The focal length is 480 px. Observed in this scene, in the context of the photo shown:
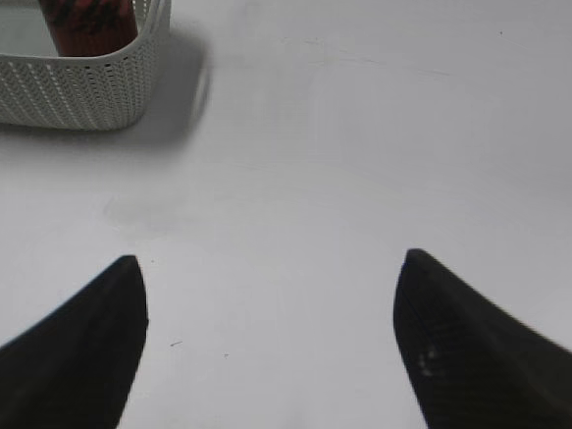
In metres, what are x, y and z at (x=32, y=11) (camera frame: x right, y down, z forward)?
(-0.214, -0.171, 0.399)

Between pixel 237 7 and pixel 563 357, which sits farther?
pixel 237 7

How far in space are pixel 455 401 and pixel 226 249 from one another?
22.6cm

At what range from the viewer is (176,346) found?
0.28m

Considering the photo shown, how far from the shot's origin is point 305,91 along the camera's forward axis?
0.37 m

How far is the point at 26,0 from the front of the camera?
1.314 feet

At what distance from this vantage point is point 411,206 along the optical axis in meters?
0.32

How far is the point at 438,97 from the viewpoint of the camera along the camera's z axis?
367mm

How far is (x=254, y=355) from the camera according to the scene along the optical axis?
0.28m

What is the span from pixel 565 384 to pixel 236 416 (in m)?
0.22

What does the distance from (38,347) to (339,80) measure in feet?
1.08

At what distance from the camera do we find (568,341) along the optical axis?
0.28m

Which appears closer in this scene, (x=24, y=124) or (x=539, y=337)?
(x=539, y=337)

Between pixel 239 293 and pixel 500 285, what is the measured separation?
15.9cm

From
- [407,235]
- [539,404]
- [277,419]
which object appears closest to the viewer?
[539,404]

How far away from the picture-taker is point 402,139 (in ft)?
1.14

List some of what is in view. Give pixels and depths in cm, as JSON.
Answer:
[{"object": "basket", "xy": [80, 87], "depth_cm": 29.2}, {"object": "cola", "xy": [84, 14], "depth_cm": 29.0}]

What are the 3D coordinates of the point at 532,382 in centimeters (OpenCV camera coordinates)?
(3.5, 2.3, 7.0)
